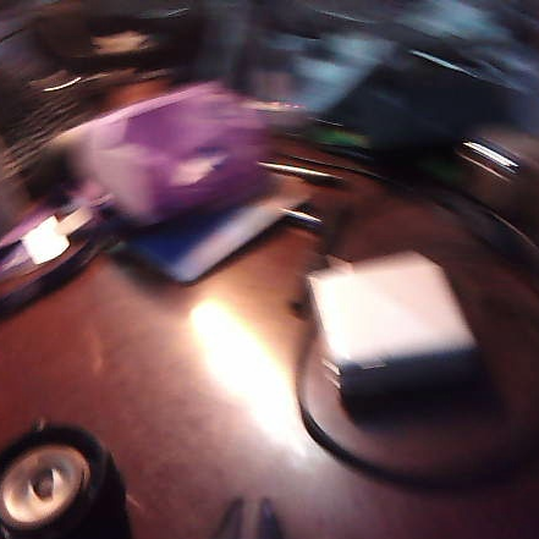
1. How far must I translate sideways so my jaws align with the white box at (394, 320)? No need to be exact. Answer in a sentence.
The lateral move that lines the hand up with the white box at (394, 320) is 6 cm right.
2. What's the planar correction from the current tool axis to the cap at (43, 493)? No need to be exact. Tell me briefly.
It's 11 cm left and 13 cm down.
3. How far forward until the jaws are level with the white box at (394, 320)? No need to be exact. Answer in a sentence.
The gripper's remaining advance to be level with the white box at (394, 320) is 21 cm.
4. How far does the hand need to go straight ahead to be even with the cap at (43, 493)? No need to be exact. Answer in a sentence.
The approach depth from the fingertips to the cap at (43, 493) is about 10 cm.
